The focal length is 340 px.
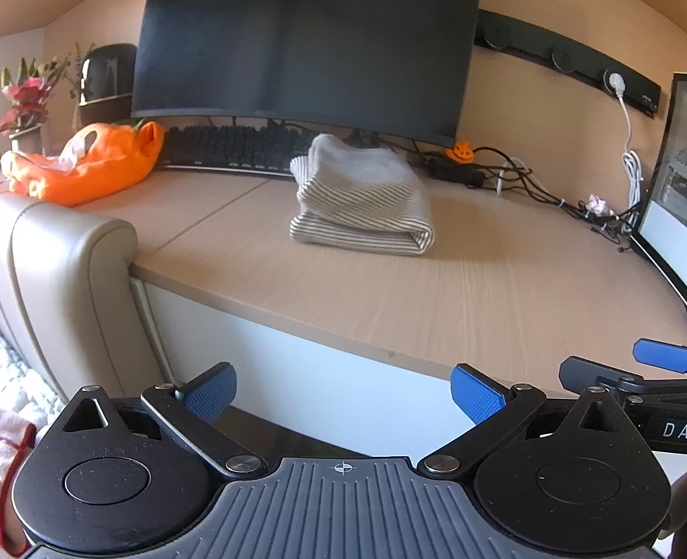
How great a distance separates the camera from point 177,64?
0.517 meters

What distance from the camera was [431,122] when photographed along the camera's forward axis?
1.556 ft

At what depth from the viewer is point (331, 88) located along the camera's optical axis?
490mm

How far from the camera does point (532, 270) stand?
364 millimetres

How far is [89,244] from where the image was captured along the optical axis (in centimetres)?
21.6

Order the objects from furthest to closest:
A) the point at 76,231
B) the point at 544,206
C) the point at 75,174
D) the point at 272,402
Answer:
the point at 544,206 → the point at 75,174 → the point at 272,402 → the point at 76,231

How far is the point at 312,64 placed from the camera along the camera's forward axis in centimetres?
47.6

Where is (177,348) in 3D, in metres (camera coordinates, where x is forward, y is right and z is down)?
(0.313, -0.171, 0.071)

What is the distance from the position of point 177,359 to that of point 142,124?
48.8cm

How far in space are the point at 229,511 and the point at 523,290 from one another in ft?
1.144

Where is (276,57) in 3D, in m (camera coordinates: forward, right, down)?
(0.480, -0.113, -0.380)

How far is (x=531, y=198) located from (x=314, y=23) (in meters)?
0.552

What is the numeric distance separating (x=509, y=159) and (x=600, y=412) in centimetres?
60.2

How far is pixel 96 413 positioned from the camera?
2.88 inches

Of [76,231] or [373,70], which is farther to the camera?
[373,70]

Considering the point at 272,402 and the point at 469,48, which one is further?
the point at 469,48

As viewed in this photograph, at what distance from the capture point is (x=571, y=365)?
137mm

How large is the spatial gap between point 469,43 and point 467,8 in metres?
0.064

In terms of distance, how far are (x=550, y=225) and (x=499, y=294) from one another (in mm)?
318

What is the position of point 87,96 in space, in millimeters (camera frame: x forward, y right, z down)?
(597, -672, -487)

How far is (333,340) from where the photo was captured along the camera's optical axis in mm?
240

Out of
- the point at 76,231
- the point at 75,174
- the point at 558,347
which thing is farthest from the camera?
the point at 75,174

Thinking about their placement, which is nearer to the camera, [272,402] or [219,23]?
[272,402]
